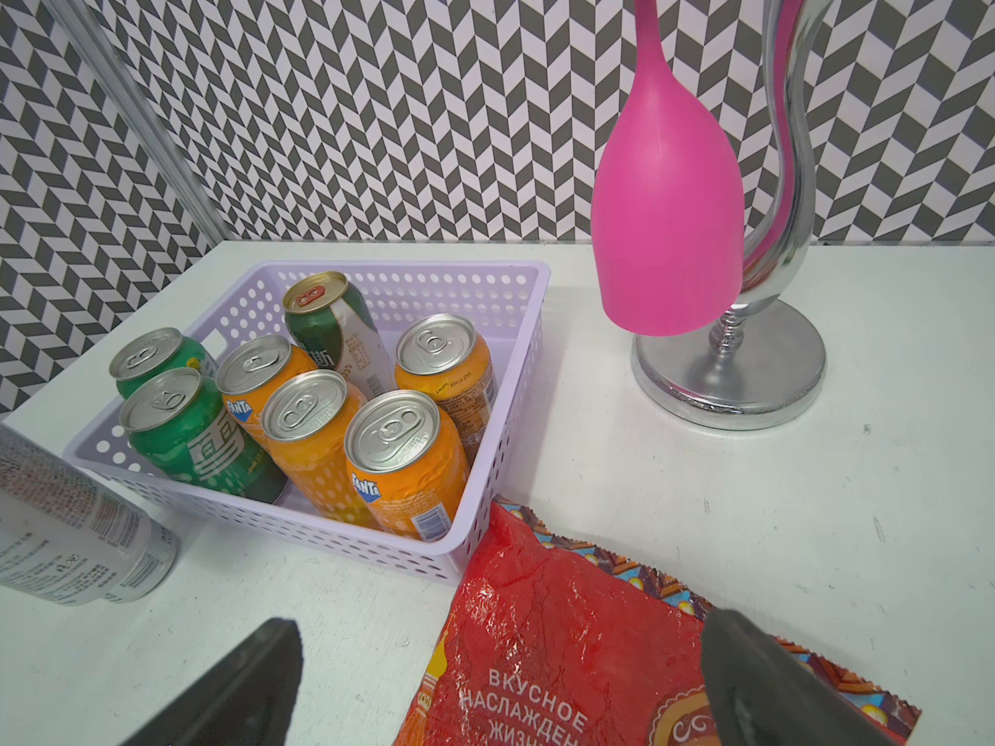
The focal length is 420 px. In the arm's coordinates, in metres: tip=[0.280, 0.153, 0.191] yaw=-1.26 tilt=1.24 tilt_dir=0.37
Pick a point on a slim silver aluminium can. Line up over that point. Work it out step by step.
Slim silver aluminium can: pixel (47, 521)
Where the gripper would land: (536, 738)
Error right in the image ~ -0.266 m
Error up in the image ~ 0.084 m
Image right, in the arm's axes = (cos(yaw), sin(yaw)) = (cos(-1.26), sin(-1.26)) = (0.306, -0.952)
Image up, in the arm's axes = (-sin(yaw), cos(yaw)) = (0.952, 0.306)
Move = error right * image right + error up * image up = -0.266 * (0.306, -0.952) + 0.084 * (0.952, 0.306) = (-0.001, 0.279) m
Goal = tip + move = (0.280, 0.153) + (-0.001, 0.279) = (0.279, 0.432) m
Length of the move = sqrt((-0.001)**2 + 0.279**2) = 0.279 m
Lined up to begin with (within 0.02 m)? 0.279 >= 0.02, so no
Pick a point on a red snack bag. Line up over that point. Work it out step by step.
Red snack bag: pixel (565, 659)
Where the gripper would land: (536, 738)
Error right in the image ~ 0.020 m
Error up in the image ~ 0.025 m
Image right, in the arm's axes = (cos(yaw), sin(yaw)) = (cos(-1.26), sin(-1.26)) = (0.306, -0.952)
Image up, in the arm's axes = (-sin(yaw), cos(yaw)) = (0.952, 0.306)
Move = error right * image right + error up * image up = 0.020 * (0.306, -0.952) + 0.025 * (0.952, 0.306) = (0.030, -0.011) m
Goal = tip + move = (0.280, 0.153) + (0.030, -0.011) = (0.310, 0.142) m
Length of the move = sqrt(0.030**2 + (-0.011)**2) = 0.032 m
Lined up to begin with (within 0.02 m)? 0.032 >= 0.02, so no
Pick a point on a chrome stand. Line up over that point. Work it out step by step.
Chrome stand: pixel (735, 374)
Where the gripper would land: (536, 738)
Error right in the image ~ 0.177 m
Error up in the image ~ 0.204 m
Image right, in the arm's axes = (cos(yaw), sin(yaw)) = (cos(-1.26), sin(-1.26)) = (0.306, -0.952)
Image up, in the arm's axes = (-sin(yaw), cos(yaw)) = (0.952, 0.306)
Move = error right * image right + error up * image up = 0.177 * (0.306, -0.952) + 0.204 * (0.952, 0.306) = (0.248, -0.106) m
Goal = tip + move = (0.280, 0.153) + (0.248, -0.106) = (0.528, 0.047) m
Length of the move = sqrt(0.248**2 + (-0.106)**2) = 0.270 m
Lined up to begin with (within 0.02 m)? 0.270 >= 0.02, so no
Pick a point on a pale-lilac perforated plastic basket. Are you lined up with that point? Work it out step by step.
Pale-lilac perforated plastic basket: pixel (487, 291)
Where the gripper would land: (536, 738)
Error right in the image ~ -0.008 m
Error up in the image ~ 0.300 m
Image right, in the arm's axes = (cos(yaw), sin(yaw)) = (cos(-1.26), sin(-1.26)) = (0.306, -0.952)
Image up, in the arm's axes = (-sin(yaw), cos(yaw)) = (0.952, 0.306)
Move = error right * image right + error up * image up = -0.008 * (0.306, -0.952) + 0.300 * (0.952, 0.306) = (0.283, 0.099) m
Goal = tip + move = (0.280, 0.153) + (0.283, 0.099) = (0.563, 0.252) m
Length of the move = sqrt(0.283**2 + 0.099**2) = 0.300 m
Lined up (within 0.02 m)? 0.300 >= 0.02, so no
